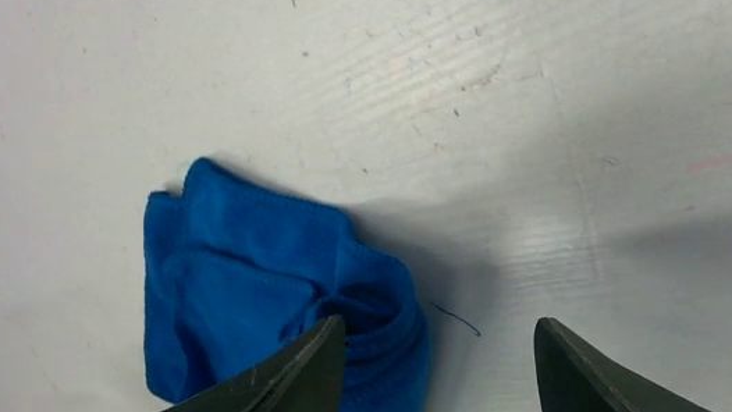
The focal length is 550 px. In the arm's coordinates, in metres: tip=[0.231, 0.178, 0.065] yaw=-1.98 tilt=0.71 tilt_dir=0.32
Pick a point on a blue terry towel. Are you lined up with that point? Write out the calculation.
Blue terry towel: pixel (248, 263)
Spot straight below the gripper: (516, 268)
Offset right in the picture ≈ -0.121 m
Offset up in the picture ≈ -0.017 m
Picture right, in the arm's axes = (cos(yaw), sin(yaw)) = (cos(-1.98), sin(-1.98)) = (-0.398, -0.917)
Picture up, in the arm's axes = (-sin(yaw), cos(yaw)) = (0.917, -0.398)
Move = offset right × picture right + offset up × picture up = -0.121 × (-0.398, -0.917) + (-0.017) × (0.917, -0.398) = (0.033, 0.118) m
Goal = tip + move = (0.231, 0.178) + (0.033, 0.118) = (0.264, 0.296) m
Length of the move = √(0.033² + 0.118²) = 0.123 m
Lined up (within 0.02 m)? 0.123 ≥ 0.02, so no
